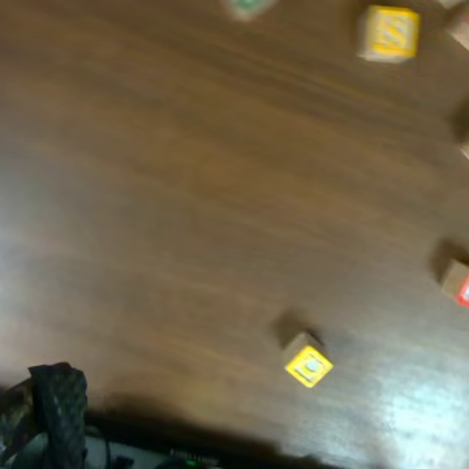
Operator: If you guide a person sharing the camera's view toward the block at (309, 365) by clock directions, with 12 straight ahead, is it closer to 9 o'clock or 3 o'clock?
Robot: 3 o'clock
Operator: A card covers exactly one half of the image, right or left. Which half must it be if the block at (309, 365) is hidden?
Robot: right
